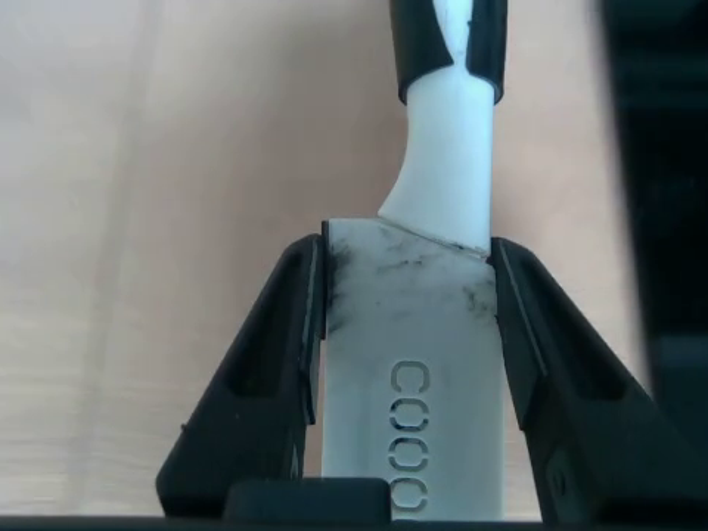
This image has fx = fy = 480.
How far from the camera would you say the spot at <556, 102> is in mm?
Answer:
212
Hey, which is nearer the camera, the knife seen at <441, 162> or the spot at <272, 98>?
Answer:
knife seen at <441, 162>
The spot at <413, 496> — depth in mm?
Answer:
111
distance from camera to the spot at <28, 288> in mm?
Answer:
197
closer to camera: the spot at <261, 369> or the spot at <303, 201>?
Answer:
spot at <261, 369>
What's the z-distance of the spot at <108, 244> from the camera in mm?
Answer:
202
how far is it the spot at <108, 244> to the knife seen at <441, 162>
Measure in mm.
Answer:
145
